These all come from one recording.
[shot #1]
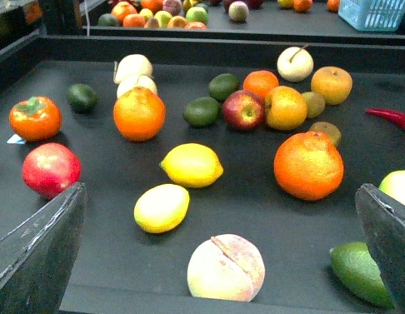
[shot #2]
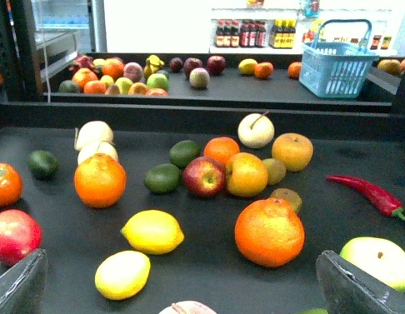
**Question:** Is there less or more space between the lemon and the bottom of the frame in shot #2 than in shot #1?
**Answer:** less

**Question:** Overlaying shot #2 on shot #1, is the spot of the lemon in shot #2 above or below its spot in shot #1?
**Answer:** below

